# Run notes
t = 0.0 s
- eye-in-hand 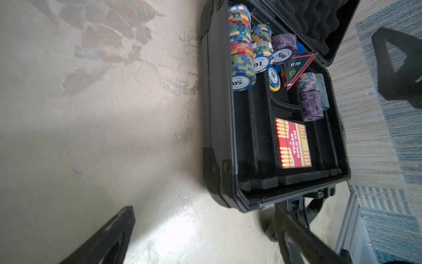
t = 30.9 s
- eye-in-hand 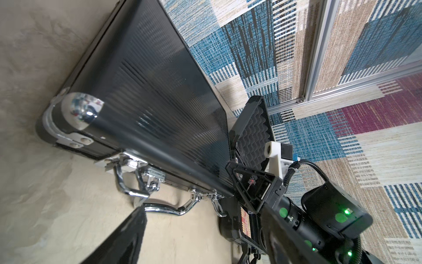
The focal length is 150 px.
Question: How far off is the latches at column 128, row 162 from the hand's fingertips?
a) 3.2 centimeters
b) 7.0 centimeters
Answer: b

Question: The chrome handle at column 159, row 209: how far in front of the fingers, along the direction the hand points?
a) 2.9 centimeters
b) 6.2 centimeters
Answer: b

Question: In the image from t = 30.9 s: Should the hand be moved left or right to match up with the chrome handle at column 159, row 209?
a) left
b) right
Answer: a

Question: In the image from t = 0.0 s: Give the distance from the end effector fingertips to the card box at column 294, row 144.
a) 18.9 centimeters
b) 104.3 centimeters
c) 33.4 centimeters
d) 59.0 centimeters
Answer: a

